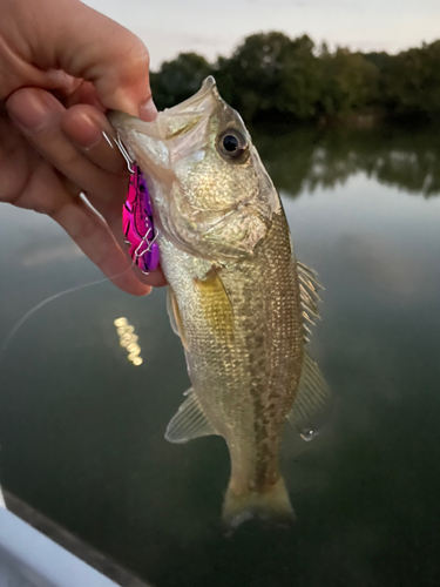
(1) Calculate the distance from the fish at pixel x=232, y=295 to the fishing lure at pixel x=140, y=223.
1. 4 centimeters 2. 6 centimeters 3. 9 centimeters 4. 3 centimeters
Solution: 2. 6 centimeters
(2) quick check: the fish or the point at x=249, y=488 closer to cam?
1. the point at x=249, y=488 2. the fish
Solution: 2. the fish
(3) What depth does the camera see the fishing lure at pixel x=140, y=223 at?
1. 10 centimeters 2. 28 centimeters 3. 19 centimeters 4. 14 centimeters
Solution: 3. 19 centimeters
